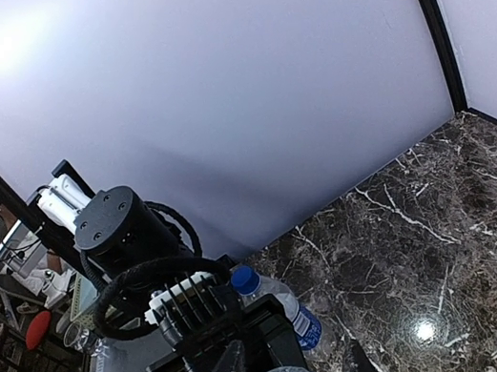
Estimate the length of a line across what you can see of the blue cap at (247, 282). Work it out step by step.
Real size ≈ 3.2 cm
Edges: (235, 270), (255, 290)
Apparent size = √((255 − 235)² + (290 − 270)²) = 28 px
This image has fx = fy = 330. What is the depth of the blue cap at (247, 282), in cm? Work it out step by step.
Depth = focal length × real size / apparent size = 330 × 3.2 / 28 = 37.7 cm
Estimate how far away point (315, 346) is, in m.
0.434
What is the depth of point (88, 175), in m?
0.581
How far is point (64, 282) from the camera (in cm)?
108.2
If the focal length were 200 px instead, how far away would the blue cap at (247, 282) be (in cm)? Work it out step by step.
Depth = focal length × real size / apparent size = 200 × 3.2 / 28 = 22.9 cm
